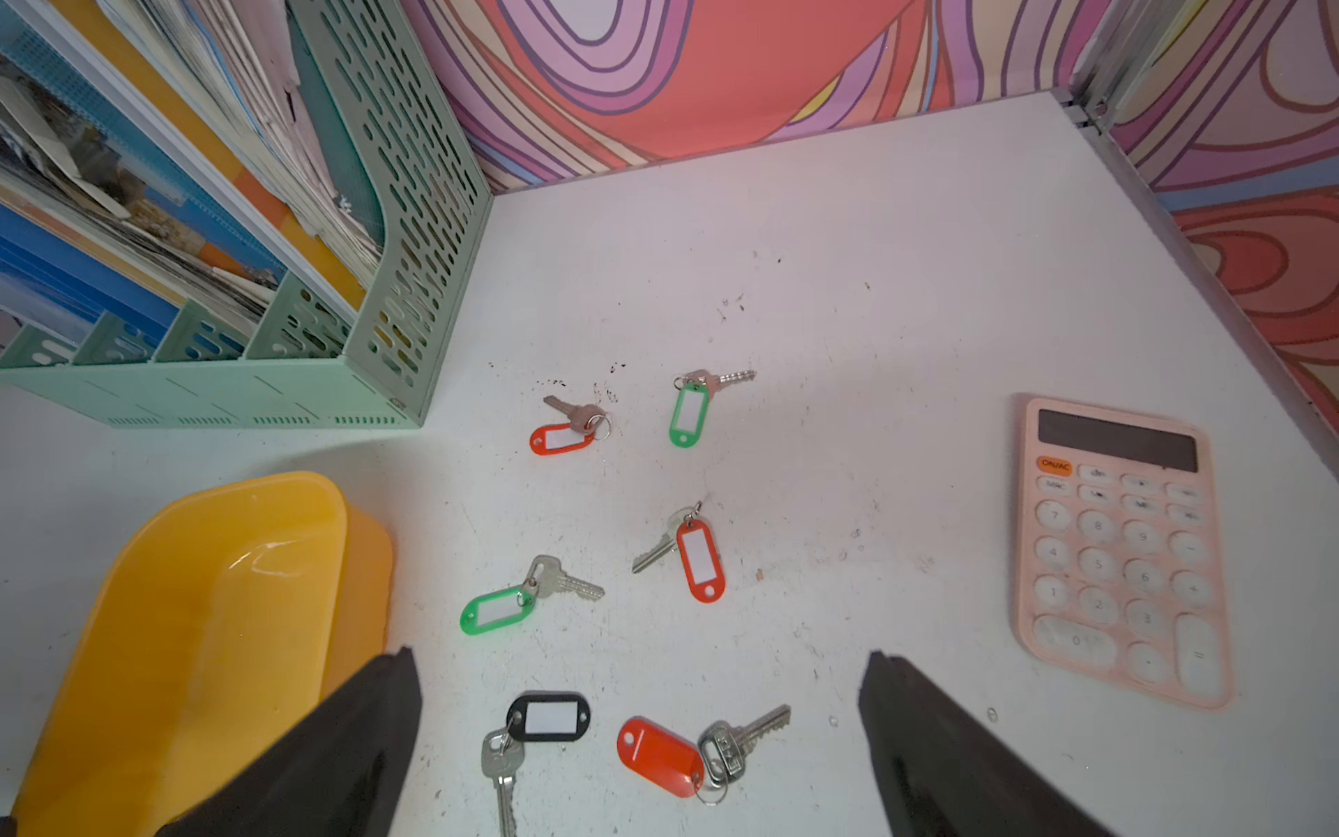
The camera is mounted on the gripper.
1. Check the length of the orange-tagged key at (657,754). Answer in meters.
0.050 m.
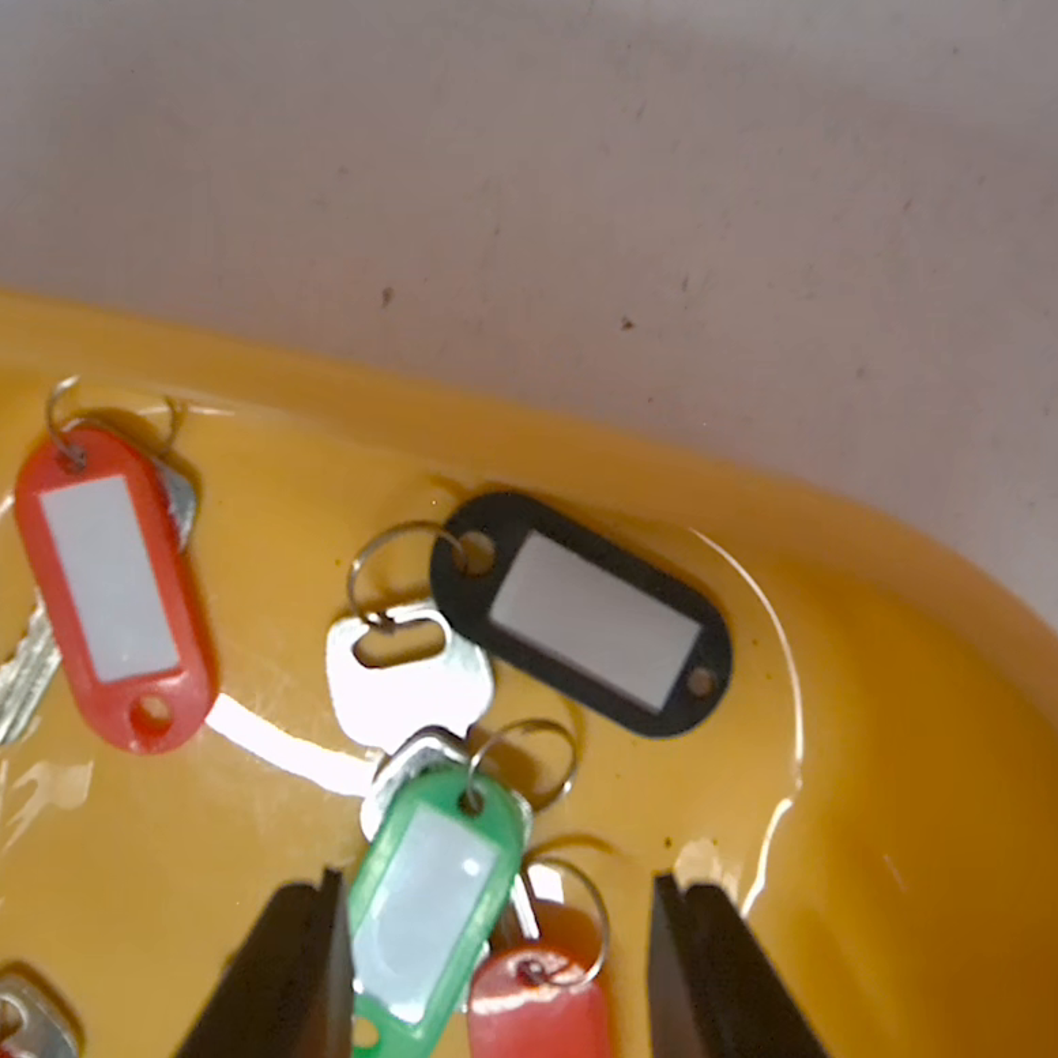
2. Check the length of the red-tagged key at (93,508). Answer in meters.
0.050 m.
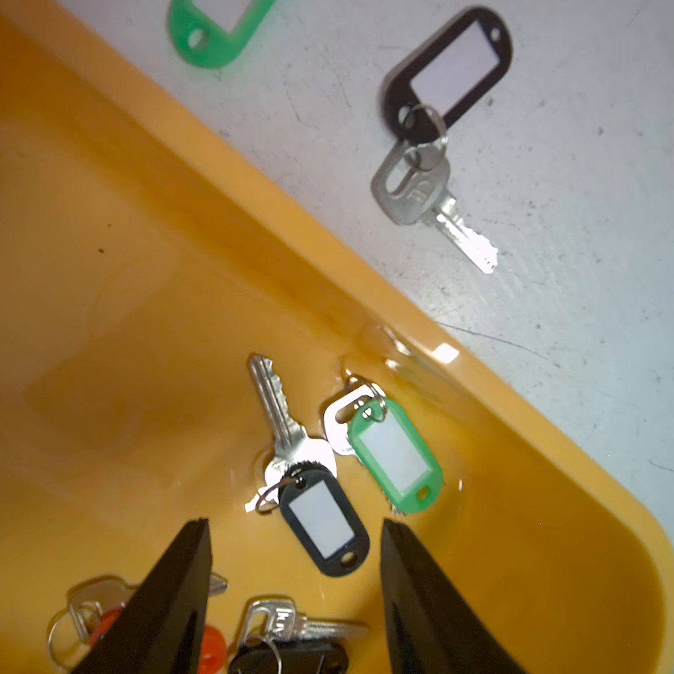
3. Check the length of the white label at (454,73). Answer in meters.
0.028 m.
